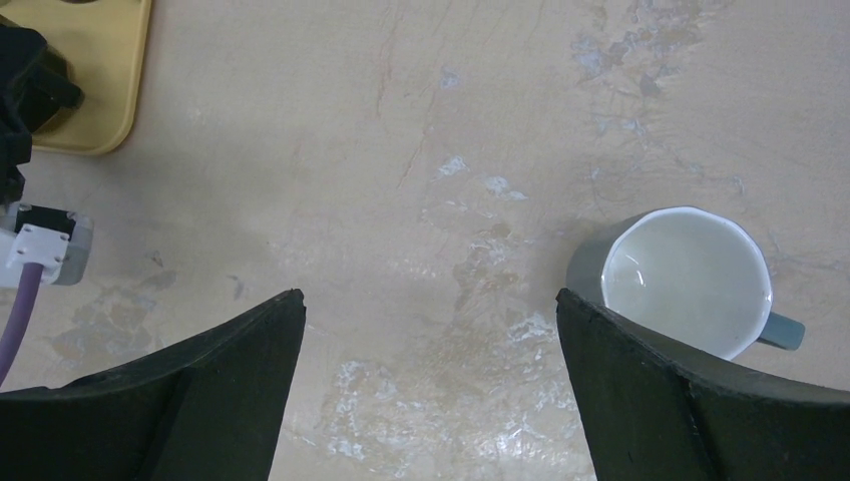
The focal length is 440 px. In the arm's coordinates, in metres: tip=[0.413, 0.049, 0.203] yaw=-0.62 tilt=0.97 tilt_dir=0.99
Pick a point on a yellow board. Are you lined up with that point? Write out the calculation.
Yellow board: pixel (95, 32)
Where the gripper would land, going straight down: (443, 318)
Offset right in the picture: about -0.286 m
Offset up in the picture: about 0.232 m
Picture right, in the arm's axes = (cos(yaw), sin(yaw)) = (cos(-0.62), sin(-0.62)) = (0.814, -0.581)
Picture up, in the arm's axes = (-sin(yaw), cos(yaw)) = (0.581, 0.814)
Move = offset right * picture right + offset up * picture up = -0.286 * (0.814, -0.581) + 0.232 * (0.581, 0.814) = (-0.098, 0.355) m
New position = tip + move = (0.413, 0.049) + (-0.098, 0.355) = (0.315, 0.404) m
Distance to move = sqrt((-0.098)^2 + 0.355^2) = 0.368 m
Lined up (within 0.02 m)? 0.368 >= 0.02, so no
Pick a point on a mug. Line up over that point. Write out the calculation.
Mug: pixel (692, 251)
Where the gripper would land, going straight down: (443, 318)
Offset right in the picture: about 0.144 m
Offset up in the picture: about 0.039 m
Picture right, in the arm's axes = (cos(yaw), sin(yaw)) = (cos(-0.62), sin(-0.62)) = (0.814, -0.581)
Picture up, in the arm's axes = (-sin(yaw), cos(yaw)) = (0.581, 0.814)
Move = offset right * picture right + offset up * picture up = 0.144 * (0.814, -0.581) + 0.039 * (0.581, 0.814) = (0.140, -0.052) m
New position = tip + move = (0.413, 0.049) + (0.140, -0.052) = (0.553, -0.003) m
Distance to move = sqrt(0.140^2 + (-0.052)^2) = 0.149 m
Lined up already (within 0.02 m)? 0.149 >= 0.02, so no
